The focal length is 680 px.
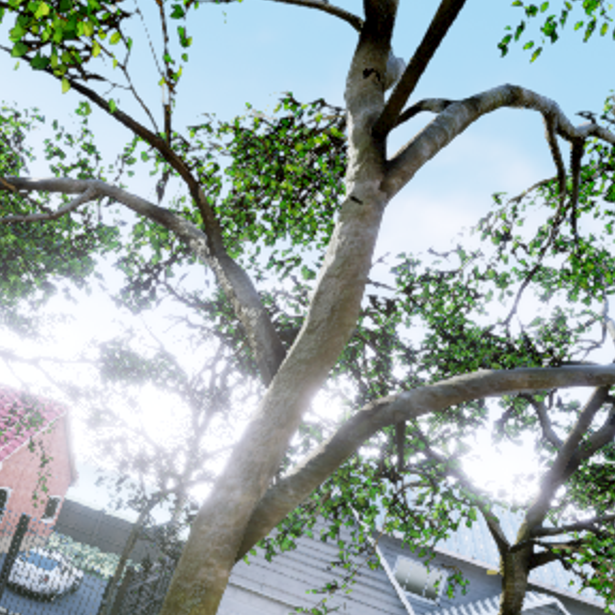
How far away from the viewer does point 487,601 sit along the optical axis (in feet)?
85.1

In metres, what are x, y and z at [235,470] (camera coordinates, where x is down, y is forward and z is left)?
(1.34, 5.45, 0.58)

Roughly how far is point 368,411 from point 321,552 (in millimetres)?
14773

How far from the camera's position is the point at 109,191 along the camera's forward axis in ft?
29.1

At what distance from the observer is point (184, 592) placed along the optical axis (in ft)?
16.7

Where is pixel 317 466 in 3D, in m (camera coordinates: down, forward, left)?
(1.37, 5.80, -0.07)

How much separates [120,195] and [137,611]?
16.3 m

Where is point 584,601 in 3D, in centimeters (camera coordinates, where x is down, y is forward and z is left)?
(1113, 2645, -1018)

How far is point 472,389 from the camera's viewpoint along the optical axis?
242 inches

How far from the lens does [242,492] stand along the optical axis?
17.7 ft

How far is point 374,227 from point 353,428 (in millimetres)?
1735

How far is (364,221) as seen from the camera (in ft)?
20.7

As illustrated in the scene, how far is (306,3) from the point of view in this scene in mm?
10237

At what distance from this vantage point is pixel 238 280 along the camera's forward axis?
7023mm

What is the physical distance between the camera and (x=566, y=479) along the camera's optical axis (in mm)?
15830
